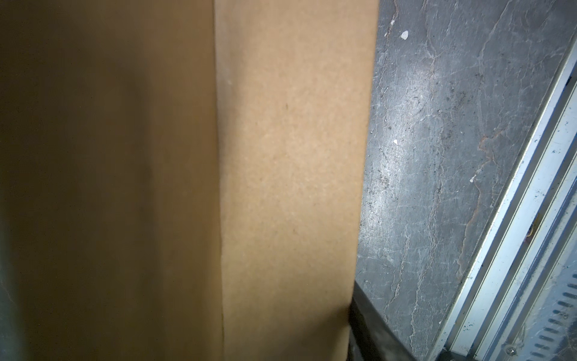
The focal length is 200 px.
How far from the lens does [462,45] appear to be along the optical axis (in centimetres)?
19.9

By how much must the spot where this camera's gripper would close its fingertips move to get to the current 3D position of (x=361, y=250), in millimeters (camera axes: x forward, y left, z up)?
(142, -86, -35)

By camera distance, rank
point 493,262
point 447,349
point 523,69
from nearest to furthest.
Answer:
point 523,69
point 493,262
point 447,349

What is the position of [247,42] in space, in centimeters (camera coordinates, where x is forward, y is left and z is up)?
(5.5, 1.1, 3.3)

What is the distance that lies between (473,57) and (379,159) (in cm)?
12.8

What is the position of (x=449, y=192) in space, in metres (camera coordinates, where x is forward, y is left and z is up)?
(0.222, -0.178, -0.020)

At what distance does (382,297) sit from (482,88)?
241 mm

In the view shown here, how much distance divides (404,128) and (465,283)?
18.8 centimetres

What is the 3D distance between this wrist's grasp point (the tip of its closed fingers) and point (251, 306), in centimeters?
3.4

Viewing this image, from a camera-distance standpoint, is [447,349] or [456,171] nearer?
[456,171]

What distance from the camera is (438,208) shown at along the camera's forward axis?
8.88 inches

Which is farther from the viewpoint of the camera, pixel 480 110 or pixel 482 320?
pixel 482 320

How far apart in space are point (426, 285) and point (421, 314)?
0.04m

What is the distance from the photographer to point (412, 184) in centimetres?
22.3

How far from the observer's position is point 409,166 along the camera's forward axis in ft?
0.72

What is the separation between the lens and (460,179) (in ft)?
0.72

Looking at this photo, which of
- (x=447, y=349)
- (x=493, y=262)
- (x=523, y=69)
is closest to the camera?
(x=523, y=69)

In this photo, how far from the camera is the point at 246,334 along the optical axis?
0.07m

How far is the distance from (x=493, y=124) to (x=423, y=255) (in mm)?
150

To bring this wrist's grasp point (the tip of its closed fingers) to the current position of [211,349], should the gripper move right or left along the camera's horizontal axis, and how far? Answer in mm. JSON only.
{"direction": "left", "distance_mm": 23}

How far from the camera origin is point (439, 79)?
0.20 m

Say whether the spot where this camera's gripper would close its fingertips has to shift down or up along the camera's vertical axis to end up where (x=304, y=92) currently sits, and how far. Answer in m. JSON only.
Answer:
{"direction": "up", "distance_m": 0.071}

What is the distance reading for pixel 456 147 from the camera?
8.44 inches

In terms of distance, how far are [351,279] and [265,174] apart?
0.04 meters

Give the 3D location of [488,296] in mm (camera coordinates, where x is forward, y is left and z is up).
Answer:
(237, -235, -137)

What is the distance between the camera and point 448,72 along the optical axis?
20.4 cm

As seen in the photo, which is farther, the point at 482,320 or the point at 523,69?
the point at 482,320
